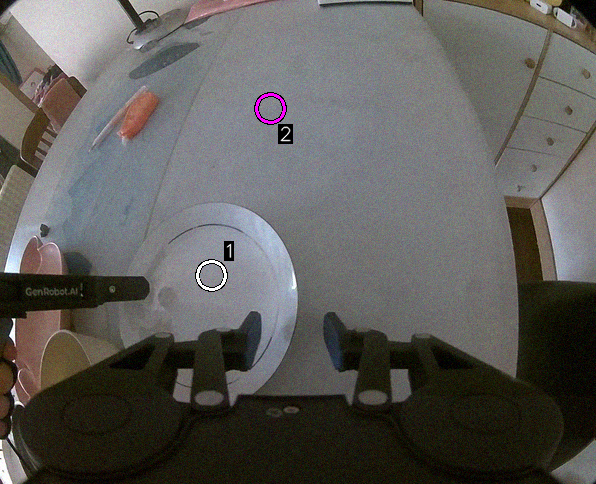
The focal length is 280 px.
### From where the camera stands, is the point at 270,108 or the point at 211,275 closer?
The point at 211,275 is nearer the lens.

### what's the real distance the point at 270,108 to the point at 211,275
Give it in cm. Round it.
~18 centimetres

